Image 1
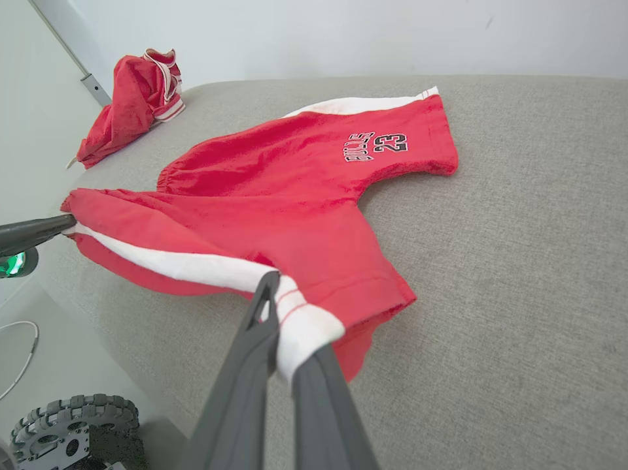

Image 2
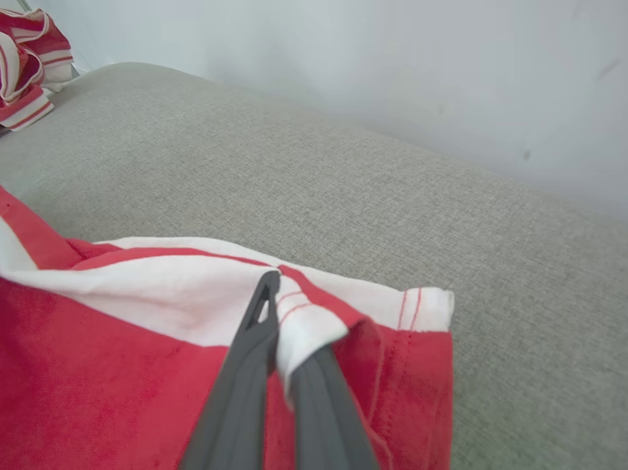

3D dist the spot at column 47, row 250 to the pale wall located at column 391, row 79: 33.1 centimeters
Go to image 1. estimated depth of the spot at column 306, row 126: 37.0 centimeters
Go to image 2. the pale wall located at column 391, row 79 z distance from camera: 33.8 centimeters
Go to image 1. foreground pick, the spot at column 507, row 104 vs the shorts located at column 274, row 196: the shorts located at column 274, row 196
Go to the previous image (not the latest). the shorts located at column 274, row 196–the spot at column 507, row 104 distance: 25.1 centimeters
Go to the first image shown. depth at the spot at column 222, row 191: 33.9 centimeters
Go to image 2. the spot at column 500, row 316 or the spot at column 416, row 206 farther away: the spot at column 416, row 206
